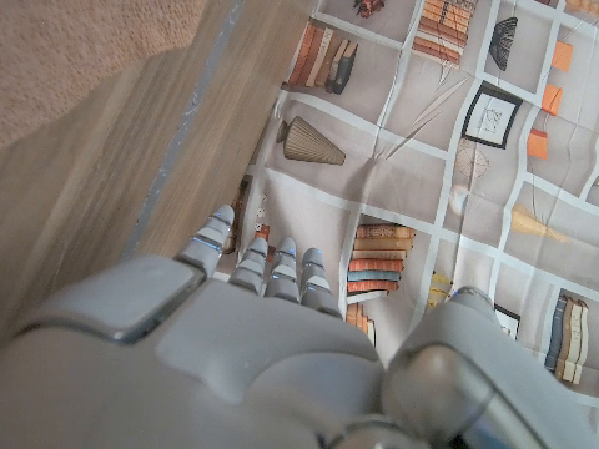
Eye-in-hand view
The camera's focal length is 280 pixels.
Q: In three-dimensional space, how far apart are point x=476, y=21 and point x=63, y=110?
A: Around 72.1 cm.
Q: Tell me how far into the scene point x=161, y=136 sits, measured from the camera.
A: Around 22.0 cm.
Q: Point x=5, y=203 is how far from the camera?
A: Around 12.7 cm.
